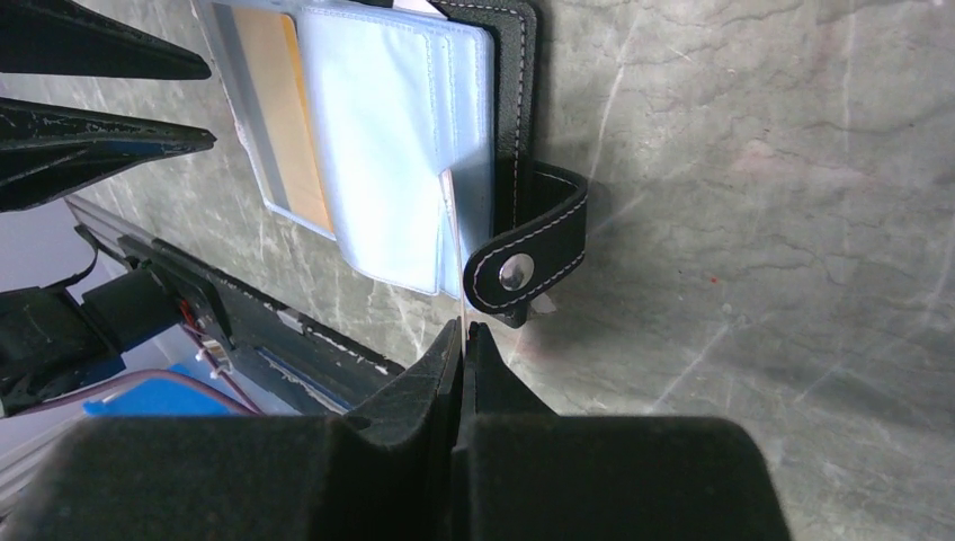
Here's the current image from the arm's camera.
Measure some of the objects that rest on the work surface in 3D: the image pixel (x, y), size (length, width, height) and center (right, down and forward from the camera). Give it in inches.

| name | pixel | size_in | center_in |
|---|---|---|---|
| black leather strap | [555, 238] | [1.1, 0.7, 1.6] | [0.6, -0.3, 5.0] |

